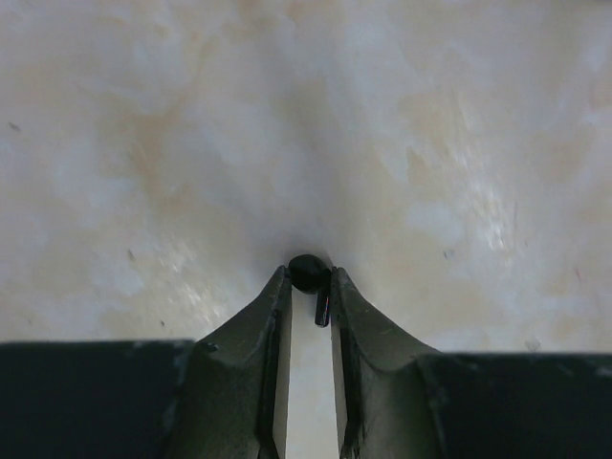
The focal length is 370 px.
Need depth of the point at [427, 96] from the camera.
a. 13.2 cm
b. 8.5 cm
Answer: a.
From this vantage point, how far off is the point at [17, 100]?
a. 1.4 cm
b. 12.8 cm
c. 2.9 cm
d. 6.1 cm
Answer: b.
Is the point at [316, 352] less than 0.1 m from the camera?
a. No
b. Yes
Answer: a.
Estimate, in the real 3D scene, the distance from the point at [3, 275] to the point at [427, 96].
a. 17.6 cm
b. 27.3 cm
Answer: a.
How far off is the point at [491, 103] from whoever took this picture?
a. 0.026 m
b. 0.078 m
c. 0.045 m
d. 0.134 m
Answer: d.
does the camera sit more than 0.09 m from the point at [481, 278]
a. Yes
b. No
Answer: a.
